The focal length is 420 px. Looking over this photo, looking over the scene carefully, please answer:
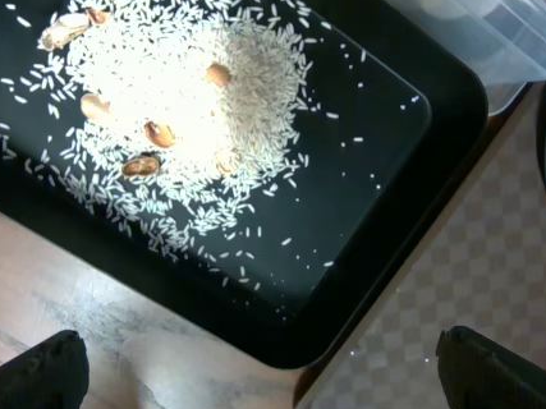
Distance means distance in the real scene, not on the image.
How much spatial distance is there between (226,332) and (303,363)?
0.147ft

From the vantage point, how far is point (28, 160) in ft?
0.752

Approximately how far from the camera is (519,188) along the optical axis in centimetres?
26.7

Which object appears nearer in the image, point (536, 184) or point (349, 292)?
point (349, 292)

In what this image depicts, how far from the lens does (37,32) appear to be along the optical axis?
0.218 m

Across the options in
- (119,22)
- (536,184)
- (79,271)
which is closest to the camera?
(119,22)

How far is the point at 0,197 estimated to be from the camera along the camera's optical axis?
20.8 centimetres

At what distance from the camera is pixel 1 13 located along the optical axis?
8.46 inches

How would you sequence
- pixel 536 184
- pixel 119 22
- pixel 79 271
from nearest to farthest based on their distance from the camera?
pixel 119 22 < pixel 79 271 < pixel 536 184

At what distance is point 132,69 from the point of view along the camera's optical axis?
8.90 inches

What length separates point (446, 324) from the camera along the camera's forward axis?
27.7cm

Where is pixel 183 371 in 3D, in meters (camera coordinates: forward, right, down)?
(0.265, -0.058, 0.107)

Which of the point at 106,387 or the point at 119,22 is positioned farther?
the point at 106,387

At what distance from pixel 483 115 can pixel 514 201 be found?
8.3 cm

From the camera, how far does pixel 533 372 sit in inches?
2.70

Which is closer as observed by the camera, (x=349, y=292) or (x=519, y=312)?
(x=349, y=292)

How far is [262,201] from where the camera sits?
0.814 ft

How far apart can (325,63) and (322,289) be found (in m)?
0.135

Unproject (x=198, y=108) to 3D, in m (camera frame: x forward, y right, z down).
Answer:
(0.232, -0.042, -0.054)

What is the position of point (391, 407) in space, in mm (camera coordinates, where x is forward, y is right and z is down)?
(284, 80, 138)

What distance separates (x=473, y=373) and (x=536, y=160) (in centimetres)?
23.5

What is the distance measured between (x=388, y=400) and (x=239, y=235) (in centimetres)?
15.4

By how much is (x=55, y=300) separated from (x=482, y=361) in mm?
242
